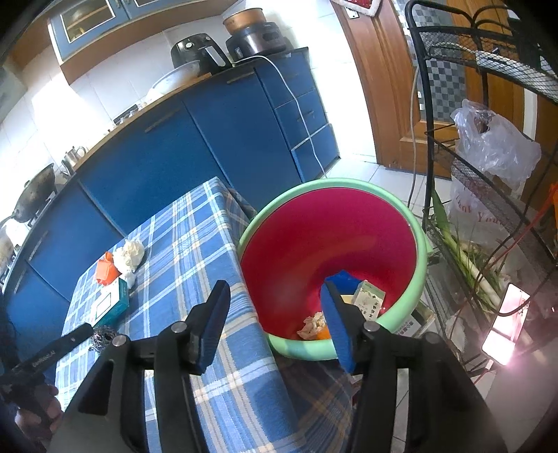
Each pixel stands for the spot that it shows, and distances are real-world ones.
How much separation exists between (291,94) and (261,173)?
18.07 inches

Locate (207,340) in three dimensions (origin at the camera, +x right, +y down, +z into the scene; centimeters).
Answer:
(-2.8, 4.4, 7.4)

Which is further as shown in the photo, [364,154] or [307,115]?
[364,154]

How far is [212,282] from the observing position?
0.229m

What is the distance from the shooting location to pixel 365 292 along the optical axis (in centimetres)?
37.5

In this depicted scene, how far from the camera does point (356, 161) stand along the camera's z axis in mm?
1270

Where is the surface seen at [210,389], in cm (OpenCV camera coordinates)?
(-5.6, 13.5, 13.9)

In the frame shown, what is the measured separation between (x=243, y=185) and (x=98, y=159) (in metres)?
0.621

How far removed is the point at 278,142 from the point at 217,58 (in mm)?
523

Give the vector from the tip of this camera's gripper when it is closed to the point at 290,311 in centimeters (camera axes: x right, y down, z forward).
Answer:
(2.6, 11.5, 25.6)

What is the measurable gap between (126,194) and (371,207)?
2.382 feet

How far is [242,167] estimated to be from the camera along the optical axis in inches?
35.30

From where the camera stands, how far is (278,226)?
337 mm

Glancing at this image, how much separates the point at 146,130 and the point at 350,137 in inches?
43.67

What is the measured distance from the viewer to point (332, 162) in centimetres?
133.0

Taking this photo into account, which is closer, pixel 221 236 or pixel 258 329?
pixel 258 329

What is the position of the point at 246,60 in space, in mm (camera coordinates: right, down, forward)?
(-151, -864, 826)

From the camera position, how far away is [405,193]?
928 millimetres

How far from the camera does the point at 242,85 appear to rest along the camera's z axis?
75.1cm

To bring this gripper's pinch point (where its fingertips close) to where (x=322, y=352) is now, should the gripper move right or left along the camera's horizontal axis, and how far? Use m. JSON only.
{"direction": "right", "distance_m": 0.035}

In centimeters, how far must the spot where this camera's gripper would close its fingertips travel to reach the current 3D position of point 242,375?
8.5

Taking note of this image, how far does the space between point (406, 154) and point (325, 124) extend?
52.1 centimetres

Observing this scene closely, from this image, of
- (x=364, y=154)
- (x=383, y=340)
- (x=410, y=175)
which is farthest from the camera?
(x=364, y=154)

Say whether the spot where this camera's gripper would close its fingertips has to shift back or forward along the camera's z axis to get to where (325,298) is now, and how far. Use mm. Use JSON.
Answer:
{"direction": "back", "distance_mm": 22}

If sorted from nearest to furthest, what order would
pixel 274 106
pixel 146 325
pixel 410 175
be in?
pixel 146 325
pixel 274 106
pixel 410 175

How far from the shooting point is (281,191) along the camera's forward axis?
1104 mm

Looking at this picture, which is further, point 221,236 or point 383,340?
point 221,236
